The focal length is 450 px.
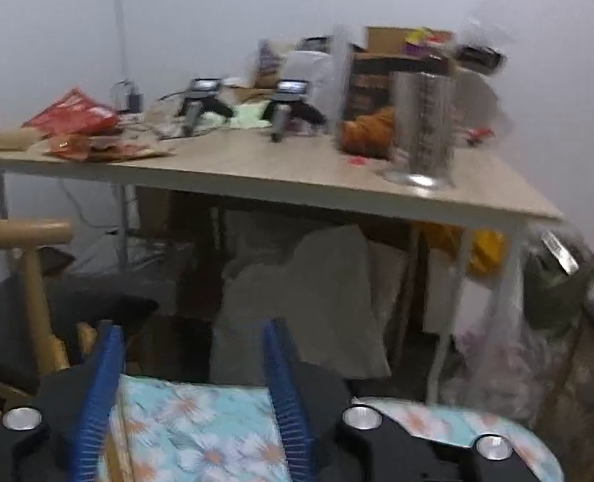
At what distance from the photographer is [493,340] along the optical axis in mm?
677

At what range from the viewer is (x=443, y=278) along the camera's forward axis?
1.508 m

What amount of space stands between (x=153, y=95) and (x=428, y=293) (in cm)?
158.4

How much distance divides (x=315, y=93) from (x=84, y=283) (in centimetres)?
75.0

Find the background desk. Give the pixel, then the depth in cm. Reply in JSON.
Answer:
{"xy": [256, 176], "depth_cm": 66.0}

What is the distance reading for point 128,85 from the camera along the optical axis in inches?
53.17

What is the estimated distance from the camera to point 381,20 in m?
1.703

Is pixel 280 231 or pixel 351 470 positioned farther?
pixel 280 231

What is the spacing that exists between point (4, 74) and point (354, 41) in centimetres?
144.0

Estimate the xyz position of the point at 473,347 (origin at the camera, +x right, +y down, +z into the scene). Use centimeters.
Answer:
(57.8, 33.6, 133.2)

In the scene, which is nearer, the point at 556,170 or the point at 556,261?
the point at 556,261

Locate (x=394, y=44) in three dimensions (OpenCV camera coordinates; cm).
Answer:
(43.1, -78.3, 167.8)

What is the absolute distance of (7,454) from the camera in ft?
0.190

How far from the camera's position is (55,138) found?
2.710 ft

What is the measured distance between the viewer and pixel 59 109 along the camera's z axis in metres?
0.972

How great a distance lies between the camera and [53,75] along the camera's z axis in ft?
5.364

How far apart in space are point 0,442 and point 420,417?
47.7 centimetres

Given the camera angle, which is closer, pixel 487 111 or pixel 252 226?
pixel 252 226
